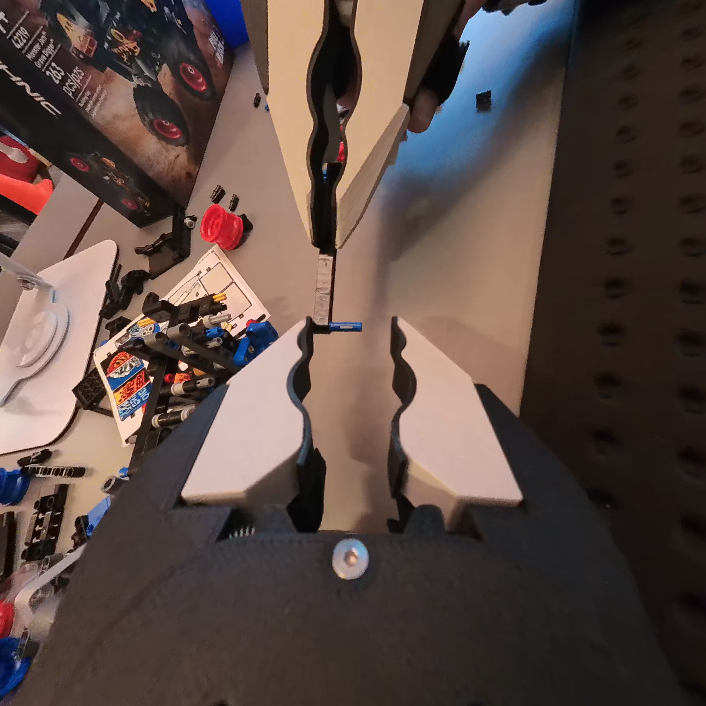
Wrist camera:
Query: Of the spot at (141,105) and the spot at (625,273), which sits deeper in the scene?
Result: the spot at (141,105)
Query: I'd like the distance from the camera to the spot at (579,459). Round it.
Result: ~4 inches
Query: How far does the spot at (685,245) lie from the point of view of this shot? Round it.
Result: ~5 inches
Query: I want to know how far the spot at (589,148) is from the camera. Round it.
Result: ~6 inches
